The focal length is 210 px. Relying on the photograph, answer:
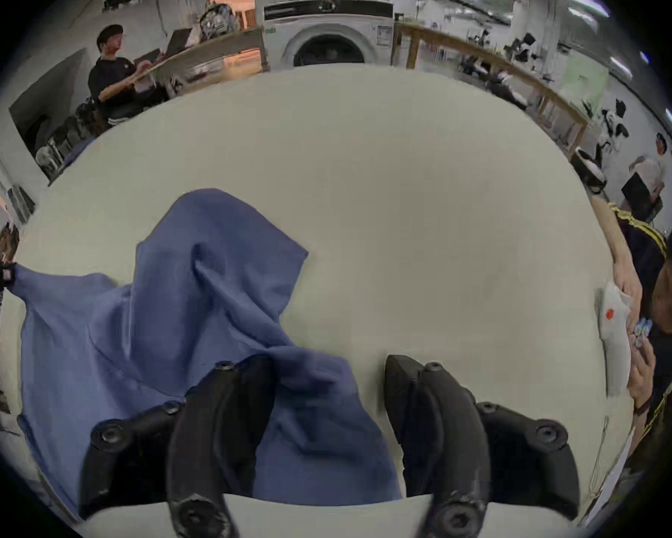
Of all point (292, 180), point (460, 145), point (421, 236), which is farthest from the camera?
point (460, 145)

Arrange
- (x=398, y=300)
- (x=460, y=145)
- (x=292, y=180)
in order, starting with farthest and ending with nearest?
(x=460, y=145) → (x=292, y=180) → (x=398, y=300)

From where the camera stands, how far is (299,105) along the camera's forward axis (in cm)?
25.4

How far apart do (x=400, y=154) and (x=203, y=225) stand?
215 millimetres

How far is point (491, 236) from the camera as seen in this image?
6.01 inches

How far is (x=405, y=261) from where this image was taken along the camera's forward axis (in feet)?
0.465

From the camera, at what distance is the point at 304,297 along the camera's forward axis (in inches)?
5.14

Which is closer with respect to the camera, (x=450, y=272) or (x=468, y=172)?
(x=450, y=272)

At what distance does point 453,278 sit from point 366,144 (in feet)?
0.534

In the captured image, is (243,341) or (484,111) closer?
(243,341)

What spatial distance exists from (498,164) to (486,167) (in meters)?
0.036

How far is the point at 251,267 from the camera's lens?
177 millimetres

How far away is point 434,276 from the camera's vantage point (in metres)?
0.137

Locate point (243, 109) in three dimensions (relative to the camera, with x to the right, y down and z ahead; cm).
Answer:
(-15.1, -26.2, 26.2)

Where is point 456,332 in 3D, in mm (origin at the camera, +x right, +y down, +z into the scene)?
(78, 41, 120)

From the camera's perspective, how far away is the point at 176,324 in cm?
15.5

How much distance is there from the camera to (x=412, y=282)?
0.443ft

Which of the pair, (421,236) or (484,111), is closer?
(421,236)

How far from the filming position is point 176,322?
0.156 m

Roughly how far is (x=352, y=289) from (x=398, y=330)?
0.038 metres

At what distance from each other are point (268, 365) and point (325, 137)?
232 millimetres

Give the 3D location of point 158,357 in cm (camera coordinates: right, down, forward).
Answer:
(-16.7, 8.5, 14.3)

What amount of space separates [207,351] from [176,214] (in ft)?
0.470
